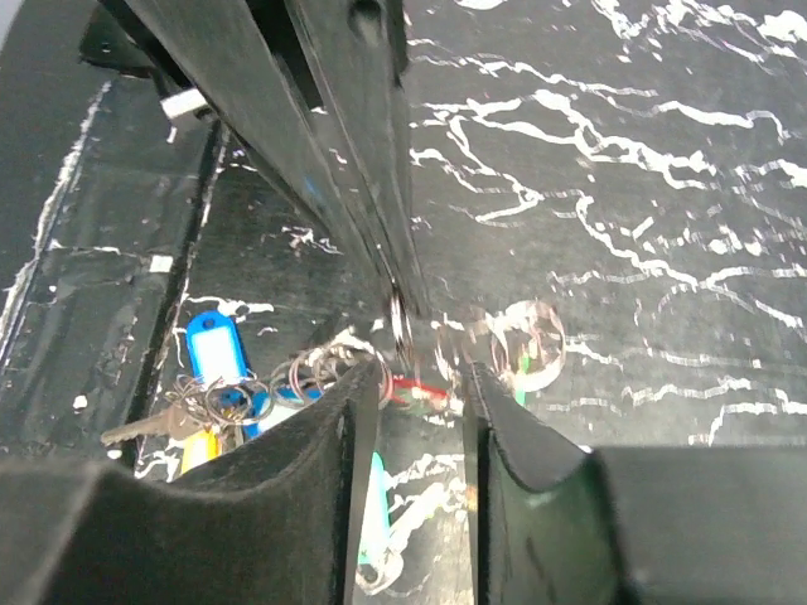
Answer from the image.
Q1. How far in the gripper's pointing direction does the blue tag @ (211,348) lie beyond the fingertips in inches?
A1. 2.7 inches

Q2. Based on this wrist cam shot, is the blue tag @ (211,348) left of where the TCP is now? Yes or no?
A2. yes

